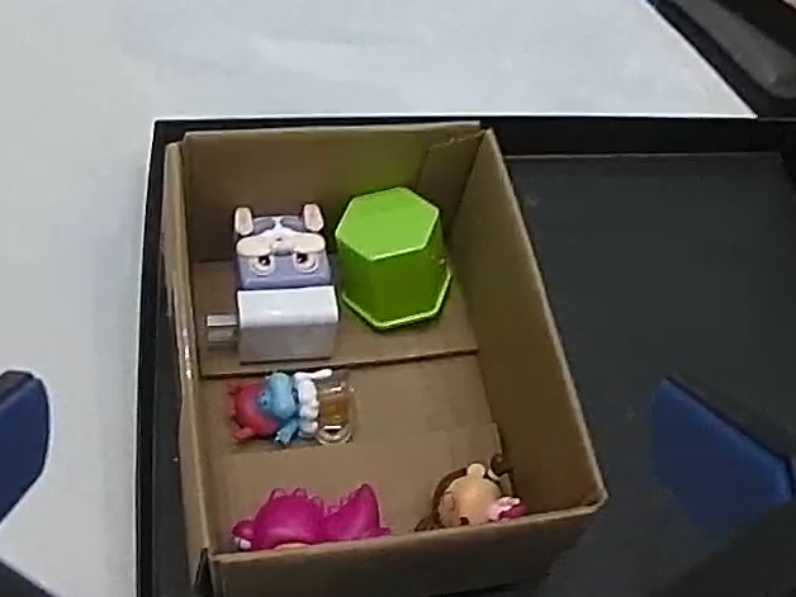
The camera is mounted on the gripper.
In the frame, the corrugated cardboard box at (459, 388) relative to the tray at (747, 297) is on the left.
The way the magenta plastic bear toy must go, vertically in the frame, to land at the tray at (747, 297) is up.
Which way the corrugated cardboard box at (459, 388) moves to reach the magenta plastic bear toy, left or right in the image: left.
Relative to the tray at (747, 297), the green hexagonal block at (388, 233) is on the left in the image.
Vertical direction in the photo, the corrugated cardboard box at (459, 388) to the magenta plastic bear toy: down.
